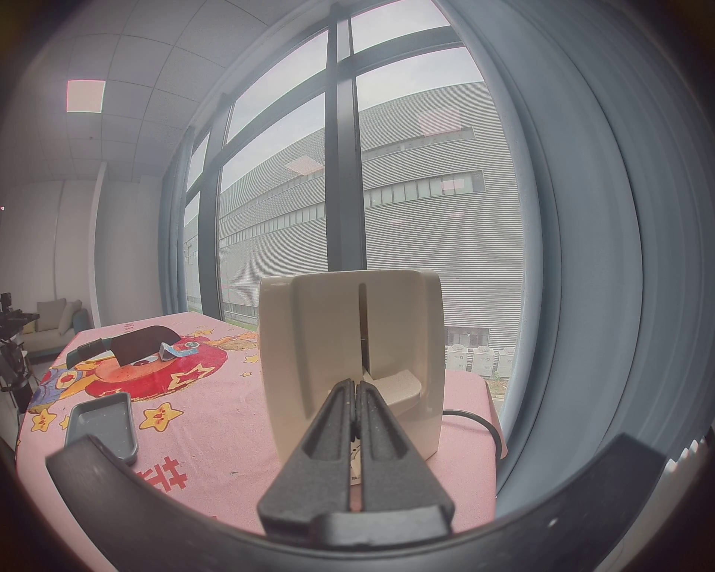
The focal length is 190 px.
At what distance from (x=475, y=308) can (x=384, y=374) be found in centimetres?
51.3

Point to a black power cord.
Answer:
[488,425]

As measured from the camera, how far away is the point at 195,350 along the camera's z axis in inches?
13.68

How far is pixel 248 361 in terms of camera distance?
318mm

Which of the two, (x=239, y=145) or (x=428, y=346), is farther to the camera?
(x=239, y=145)

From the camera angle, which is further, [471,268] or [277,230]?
[277,230]

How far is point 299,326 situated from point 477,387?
0.263 meters

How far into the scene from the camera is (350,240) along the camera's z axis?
2.247 feet

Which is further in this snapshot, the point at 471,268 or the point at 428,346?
the point at 471,268

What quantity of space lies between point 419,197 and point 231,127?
205.9cm

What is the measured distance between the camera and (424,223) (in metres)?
0.570

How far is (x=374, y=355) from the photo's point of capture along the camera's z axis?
0.110 m

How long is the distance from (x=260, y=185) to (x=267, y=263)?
1.719 feet

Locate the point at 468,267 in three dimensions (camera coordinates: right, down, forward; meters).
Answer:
(0.318, -0.051, 0.504)

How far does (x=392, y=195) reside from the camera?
0.623m

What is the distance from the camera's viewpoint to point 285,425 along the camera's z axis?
0.291ft

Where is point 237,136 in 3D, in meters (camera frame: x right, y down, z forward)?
(-0.969, -1.202, 1.156)

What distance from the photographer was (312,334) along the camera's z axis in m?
0.094
